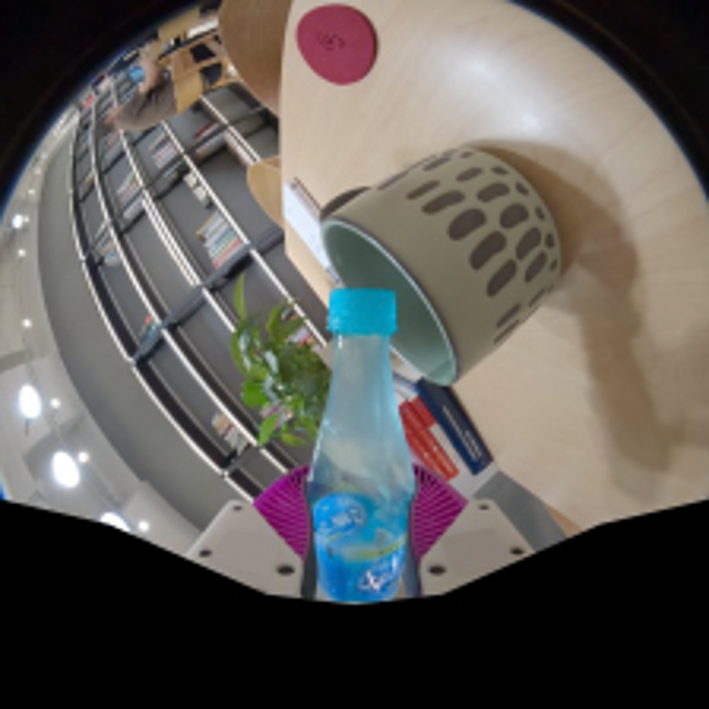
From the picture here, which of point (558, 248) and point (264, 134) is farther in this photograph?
point (264, 134)

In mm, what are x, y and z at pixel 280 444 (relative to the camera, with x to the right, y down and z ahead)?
(-616, 742, 2112)

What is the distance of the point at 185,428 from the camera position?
1719 mm

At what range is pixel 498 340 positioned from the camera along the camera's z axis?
120mm

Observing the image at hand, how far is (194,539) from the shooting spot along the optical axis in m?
1.908

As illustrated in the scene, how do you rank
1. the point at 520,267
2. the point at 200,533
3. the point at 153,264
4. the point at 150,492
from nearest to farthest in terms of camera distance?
the point at 520,267 → the point at 153,264 → the point at 150,492 → the point at 200,533

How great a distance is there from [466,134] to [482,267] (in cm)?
9.2

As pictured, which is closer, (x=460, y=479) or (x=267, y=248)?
(x=267, y=248)

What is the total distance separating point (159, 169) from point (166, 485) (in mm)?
2816

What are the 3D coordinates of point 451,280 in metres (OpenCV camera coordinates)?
(0.036, -0.028, 0.099)

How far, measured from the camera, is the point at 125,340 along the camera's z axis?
155.4 centimetres

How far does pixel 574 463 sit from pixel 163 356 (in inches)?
94.44

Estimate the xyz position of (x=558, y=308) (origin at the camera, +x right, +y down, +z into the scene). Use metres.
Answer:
(0.136, -0.030, 0.146)

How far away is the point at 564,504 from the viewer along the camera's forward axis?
283mm

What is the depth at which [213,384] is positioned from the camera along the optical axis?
1.807m

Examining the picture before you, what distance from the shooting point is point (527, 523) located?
5.061 feet

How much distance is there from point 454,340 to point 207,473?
2.563 m

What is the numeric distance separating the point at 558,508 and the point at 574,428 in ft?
0.861

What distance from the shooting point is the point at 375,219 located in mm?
104

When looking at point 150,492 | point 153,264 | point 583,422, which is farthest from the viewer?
point 150,492

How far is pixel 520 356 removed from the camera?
0.728 ft

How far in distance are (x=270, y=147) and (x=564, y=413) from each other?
2595 mm

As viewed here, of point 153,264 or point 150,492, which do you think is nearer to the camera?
point 153,264
